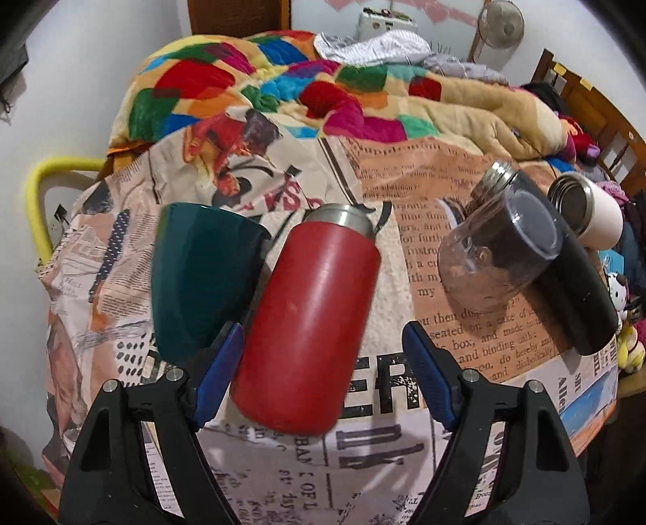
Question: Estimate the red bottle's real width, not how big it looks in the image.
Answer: A gripper closing on the red bottle needs an opening of about 56 mm.

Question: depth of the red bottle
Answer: The camera sees the red bottle at a depth of 101 mm.

